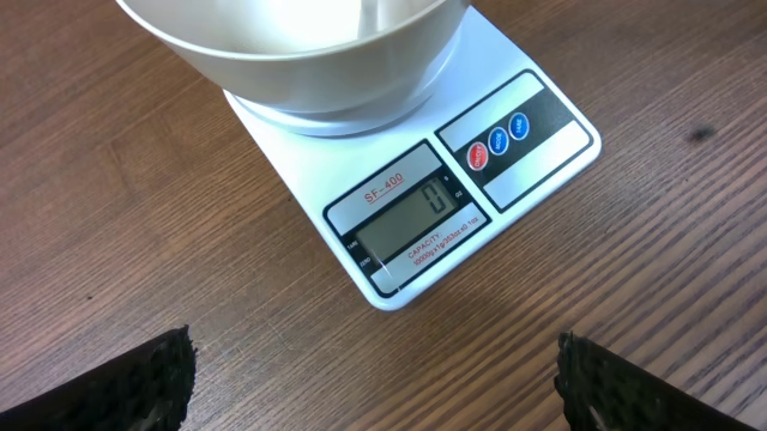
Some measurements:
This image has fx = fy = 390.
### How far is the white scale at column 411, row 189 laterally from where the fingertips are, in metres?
0.015m right

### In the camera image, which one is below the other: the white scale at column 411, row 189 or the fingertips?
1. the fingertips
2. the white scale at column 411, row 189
1.

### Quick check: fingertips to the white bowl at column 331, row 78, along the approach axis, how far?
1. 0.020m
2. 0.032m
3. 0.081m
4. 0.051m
3.

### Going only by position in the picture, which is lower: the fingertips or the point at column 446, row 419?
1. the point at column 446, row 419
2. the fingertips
1.

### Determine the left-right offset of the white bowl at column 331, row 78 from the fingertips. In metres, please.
0.019m left

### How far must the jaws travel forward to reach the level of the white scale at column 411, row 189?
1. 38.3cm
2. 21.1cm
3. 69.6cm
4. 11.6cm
4.

